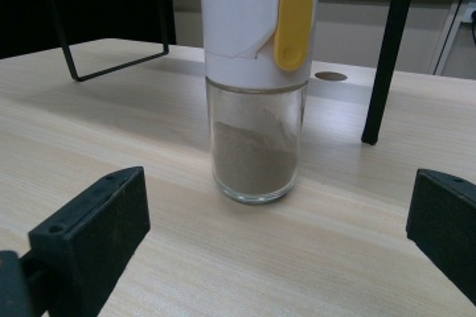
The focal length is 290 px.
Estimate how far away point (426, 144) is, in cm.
29.2
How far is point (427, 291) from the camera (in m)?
0.153
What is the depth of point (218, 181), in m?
0.216
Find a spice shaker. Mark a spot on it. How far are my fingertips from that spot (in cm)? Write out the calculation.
Where the fingertips would meet: at (272, 175), depth ≈ 11.2 cm
Spice shaker: at (258, 32), depth ≈ 14.6 cm
Forward = object depth − fingertip depth = 14.6 − 11.2 = 3.4 cm
Right of the fingertips ≈ -0.4 cm
Down from the fingertips ≈ -7.1 cm
Total distance = √(forward² + right² + down²) = √(3.4² + (-0.4)² + (-7.1)²) = 7.9 cm
